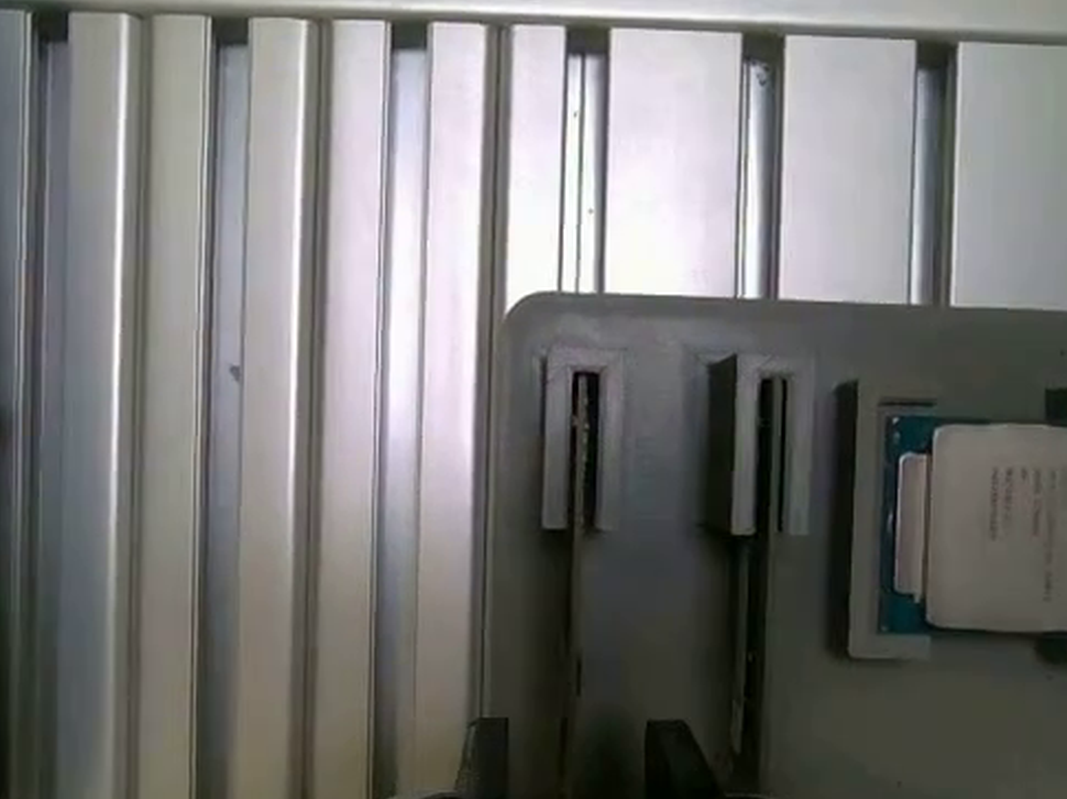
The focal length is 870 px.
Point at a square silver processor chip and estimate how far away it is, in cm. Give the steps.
Location: (1021, 491)
Opposite edges: (1014, 630), (1021, 425)
Size in the image = √((1021 - 1014)² + (630 - 425)²) = 205 px
Actual size ≈ 4.2 cm
Distance = focal length × actual size / size in the image = 870 × 4.2 / 205 = 17.8 cm
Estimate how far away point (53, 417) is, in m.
0.194
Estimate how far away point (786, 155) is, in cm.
19.4
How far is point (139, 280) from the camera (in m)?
0.194
